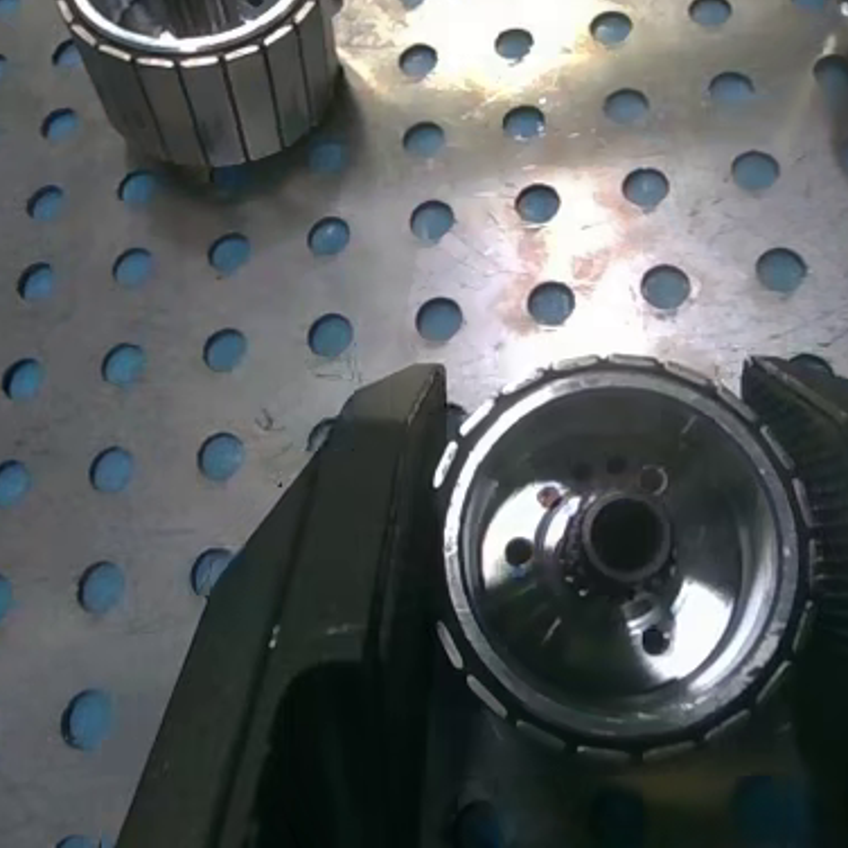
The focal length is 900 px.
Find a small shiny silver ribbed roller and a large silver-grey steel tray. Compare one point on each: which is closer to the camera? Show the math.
Small shiny silver ribbed roller: pixel (616, 549), depth ~ 8.6 cm
Large silver-grey steel tray: pixel (522, 215), depth ~ 13.0 cm
Comparison: 8.6 < 13.0
Answer: small shiny silver ribbed roller
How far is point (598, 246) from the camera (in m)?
0.126
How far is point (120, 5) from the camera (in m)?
0.125
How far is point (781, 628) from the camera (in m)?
0.084
